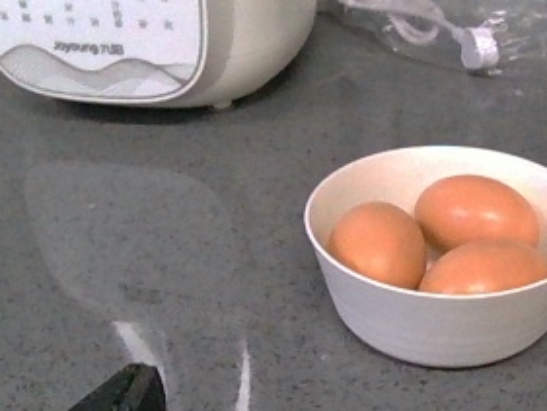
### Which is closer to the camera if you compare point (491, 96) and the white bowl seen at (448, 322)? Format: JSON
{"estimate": "white bowl seen at (448, 322)"}

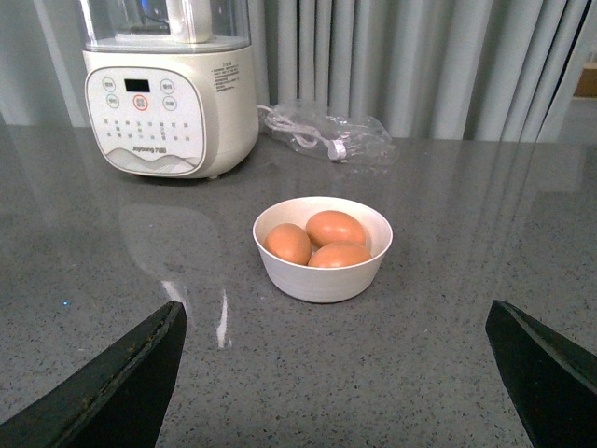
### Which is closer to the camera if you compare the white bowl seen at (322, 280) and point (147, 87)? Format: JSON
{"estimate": "white bowl seen at (322, 280)"}

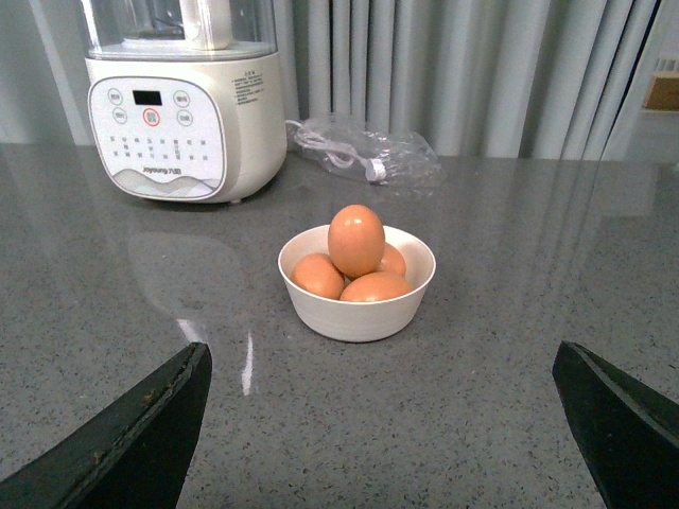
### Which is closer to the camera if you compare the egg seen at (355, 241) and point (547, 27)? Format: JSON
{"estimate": "egg seen at (355, 241)"}

